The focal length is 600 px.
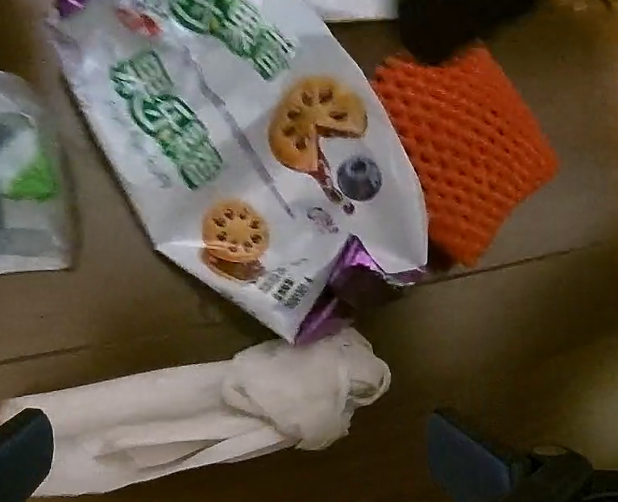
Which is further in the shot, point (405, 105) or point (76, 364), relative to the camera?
point (405, 105)

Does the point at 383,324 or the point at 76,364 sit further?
the point at 383,324

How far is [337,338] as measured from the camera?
0.788ft

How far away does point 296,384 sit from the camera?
0.745 ft

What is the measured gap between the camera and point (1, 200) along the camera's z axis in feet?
0.655

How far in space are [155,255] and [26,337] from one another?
0.063 metres

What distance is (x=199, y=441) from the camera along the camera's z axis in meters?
0.224

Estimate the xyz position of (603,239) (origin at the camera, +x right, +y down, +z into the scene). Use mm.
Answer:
(164, -7, 308)

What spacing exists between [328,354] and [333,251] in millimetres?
40

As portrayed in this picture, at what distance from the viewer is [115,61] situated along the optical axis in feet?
0.718

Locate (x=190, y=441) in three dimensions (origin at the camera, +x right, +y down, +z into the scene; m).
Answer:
(-0.045, 0.073, 0.222)

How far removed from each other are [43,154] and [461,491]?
17.9 centimetres

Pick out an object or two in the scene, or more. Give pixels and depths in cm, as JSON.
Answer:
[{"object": "twisted white tissue", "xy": [215, 420], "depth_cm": 22.4}]

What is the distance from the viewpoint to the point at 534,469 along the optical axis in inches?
3.71

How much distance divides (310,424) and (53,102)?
0.171m

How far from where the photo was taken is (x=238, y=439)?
0.744 feet

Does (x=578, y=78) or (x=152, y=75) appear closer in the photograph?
(x=152, y=75)

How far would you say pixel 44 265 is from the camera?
226 mm
